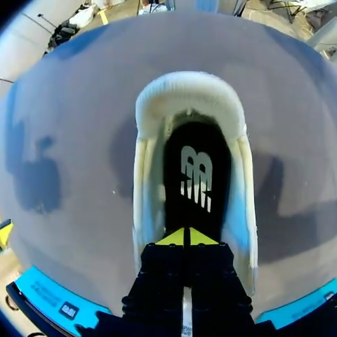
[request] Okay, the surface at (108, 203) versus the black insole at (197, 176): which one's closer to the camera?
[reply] The black insole at (197, 176).
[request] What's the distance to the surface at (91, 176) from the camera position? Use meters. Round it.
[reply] 0.18 m.
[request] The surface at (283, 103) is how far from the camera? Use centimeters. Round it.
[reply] 14 cm.
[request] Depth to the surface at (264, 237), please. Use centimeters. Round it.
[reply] 16 cm.
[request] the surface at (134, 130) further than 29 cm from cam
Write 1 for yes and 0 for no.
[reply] 0
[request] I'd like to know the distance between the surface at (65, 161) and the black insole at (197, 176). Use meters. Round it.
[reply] 0.20 m.
